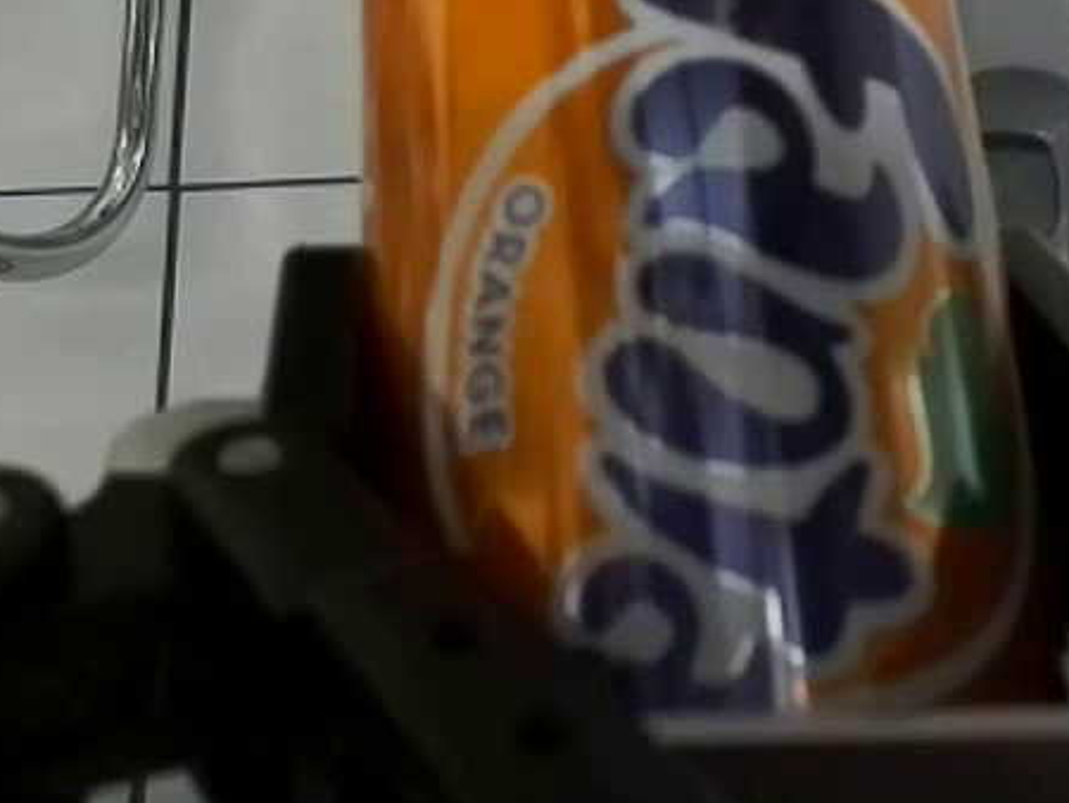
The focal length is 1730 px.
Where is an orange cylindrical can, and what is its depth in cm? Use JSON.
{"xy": [678, 181], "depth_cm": 13.2}
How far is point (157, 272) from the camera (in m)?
0.760
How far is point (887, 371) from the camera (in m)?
0.128
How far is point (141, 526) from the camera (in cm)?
12.1
